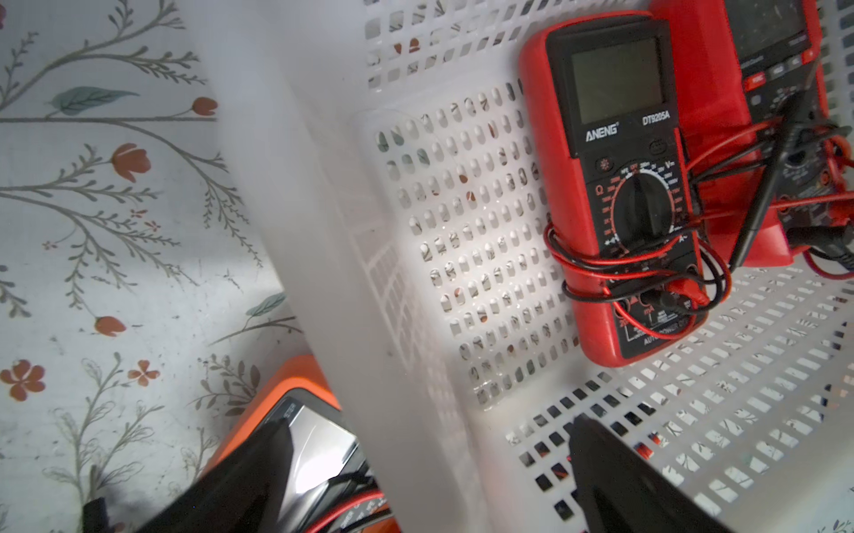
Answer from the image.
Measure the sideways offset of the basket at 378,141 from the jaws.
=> Left: 0.027 meters
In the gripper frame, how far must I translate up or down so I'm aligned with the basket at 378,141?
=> Up: 0.071 meters
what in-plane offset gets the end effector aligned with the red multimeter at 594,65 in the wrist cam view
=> Right: 0.088 meters / up: 0.105 meters
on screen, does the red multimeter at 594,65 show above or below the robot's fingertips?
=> Above
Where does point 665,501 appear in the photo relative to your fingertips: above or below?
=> Below
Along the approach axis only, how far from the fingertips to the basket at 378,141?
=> About 0.116 meters
